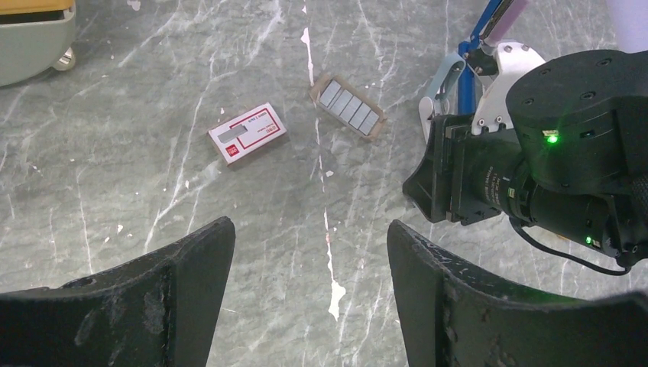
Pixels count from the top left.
What's the forward offset of the red-and-white box @ (248, 131) from the fingertips along the tool axis?
=> ~16.5 centimeters
Verify: TCP axis passes within 5 centimeters of the red-and-white box @ (248, 131).
=> no
